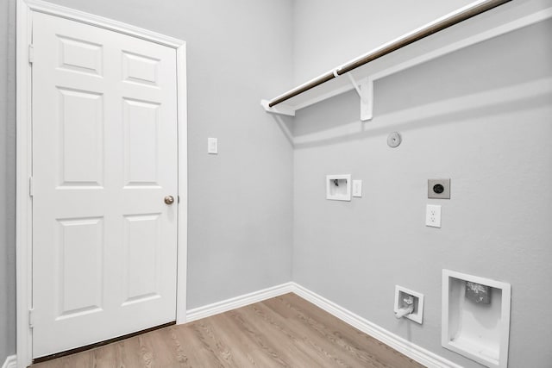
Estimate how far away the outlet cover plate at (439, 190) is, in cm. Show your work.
Opposite edges: (427, 189), (450, 189)
Physical span ≈ 11.8 cm
Span in the image = 450 − 427 = 23 px
Focal length ≈ 260 px
Distance from the camera = focal length × physical span ÷ span in the image = 260 × 11.8 ÷ 23 = 133.4 cm
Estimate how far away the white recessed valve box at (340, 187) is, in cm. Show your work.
Opposite edges: (339, 174), (339, 200)
Physical span ≈ 19.4 cm
Span in the image = 200 − 174 = 26 px
Distance from the camera = focal length × physical span ÷ span in the image = 260 × 19.4 ÷ 26 = 194.0 cm
